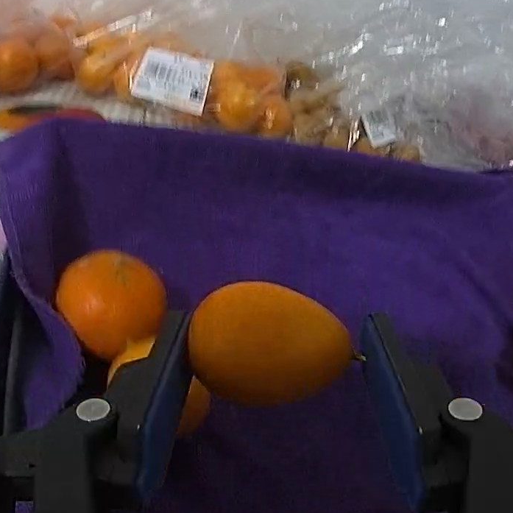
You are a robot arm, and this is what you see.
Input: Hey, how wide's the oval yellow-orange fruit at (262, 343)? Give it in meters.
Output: 0.039
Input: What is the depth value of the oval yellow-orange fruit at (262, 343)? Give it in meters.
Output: 0.098
